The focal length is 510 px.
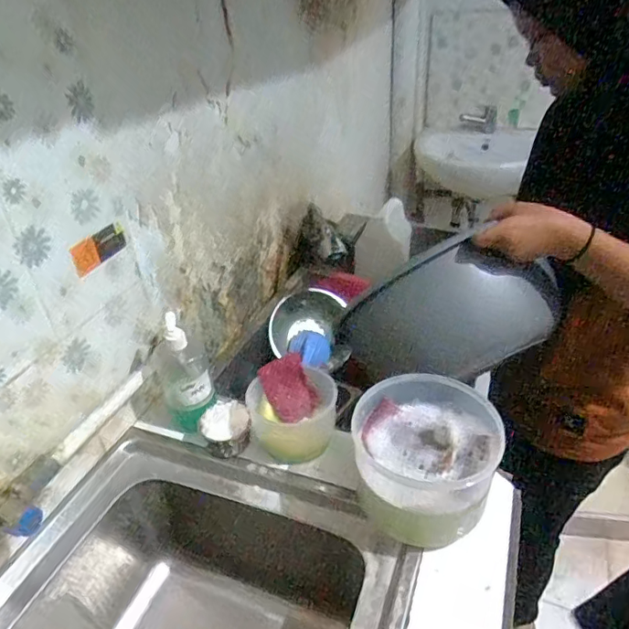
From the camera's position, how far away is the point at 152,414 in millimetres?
813

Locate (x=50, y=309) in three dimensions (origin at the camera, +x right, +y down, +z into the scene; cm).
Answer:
(-31.4, -0.6, 60.8)

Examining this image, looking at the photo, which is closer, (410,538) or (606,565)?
(410,538)

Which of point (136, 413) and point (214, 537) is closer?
point (214, 537)

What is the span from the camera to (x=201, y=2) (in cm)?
85.0

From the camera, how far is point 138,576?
2.493 ft

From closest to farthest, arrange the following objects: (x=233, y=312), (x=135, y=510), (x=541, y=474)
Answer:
1. (x=135, y=510)
2. (x=541, y=474)
3. (x=233, y=312)

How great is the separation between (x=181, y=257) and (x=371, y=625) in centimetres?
63.0

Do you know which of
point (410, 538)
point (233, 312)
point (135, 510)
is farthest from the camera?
point (233, 312)

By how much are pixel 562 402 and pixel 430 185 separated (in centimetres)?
164.1

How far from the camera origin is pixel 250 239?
45.38 inches

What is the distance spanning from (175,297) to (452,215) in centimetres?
180.9

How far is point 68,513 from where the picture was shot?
67.3 cm

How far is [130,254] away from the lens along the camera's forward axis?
2.393 feet

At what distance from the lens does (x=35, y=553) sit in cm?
63.0

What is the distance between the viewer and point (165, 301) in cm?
86.0

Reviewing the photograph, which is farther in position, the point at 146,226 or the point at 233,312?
the point at 233,312

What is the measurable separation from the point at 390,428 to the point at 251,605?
0.339 metres

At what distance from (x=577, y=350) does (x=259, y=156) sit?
29.54 inches

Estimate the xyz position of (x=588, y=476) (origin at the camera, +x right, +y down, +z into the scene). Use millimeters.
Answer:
(483, 286, 900)

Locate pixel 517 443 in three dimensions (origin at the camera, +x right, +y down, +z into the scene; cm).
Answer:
(36.1, 23.0, 90.6)

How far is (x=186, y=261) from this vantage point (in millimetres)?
914

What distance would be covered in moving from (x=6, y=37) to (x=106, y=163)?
177 mm
